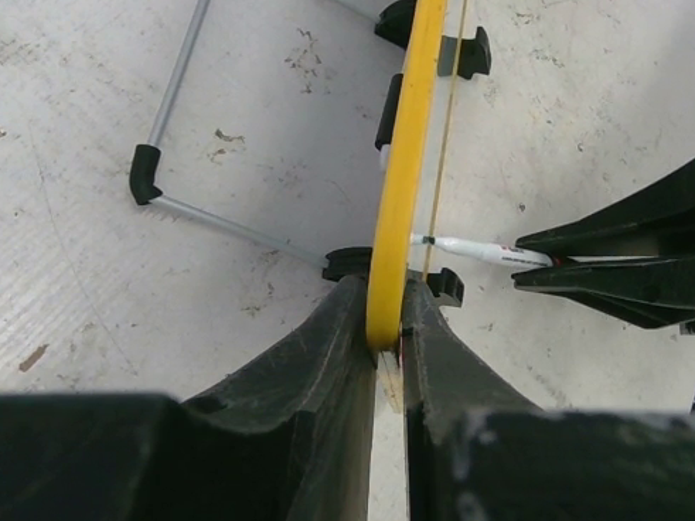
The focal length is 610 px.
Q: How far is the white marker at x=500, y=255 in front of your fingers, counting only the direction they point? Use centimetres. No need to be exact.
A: Still 10 centimetres.
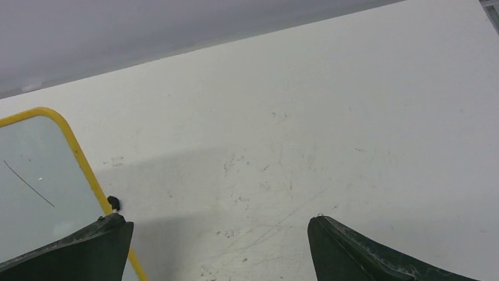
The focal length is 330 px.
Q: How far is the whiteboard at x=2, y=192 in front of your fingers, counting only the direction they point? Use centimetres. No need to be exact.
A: Still 9 centimetres.
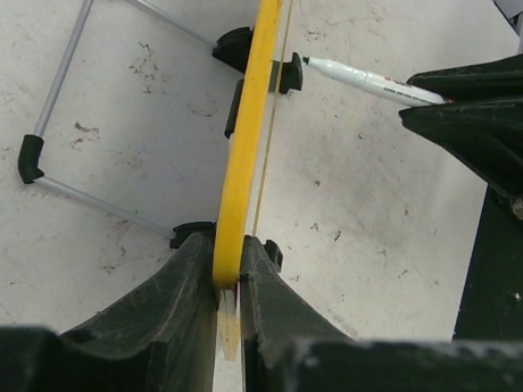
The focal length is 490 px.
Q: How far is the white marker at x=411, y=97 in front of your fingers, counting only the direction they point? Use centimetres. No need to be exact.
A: Still 11 centimetres.
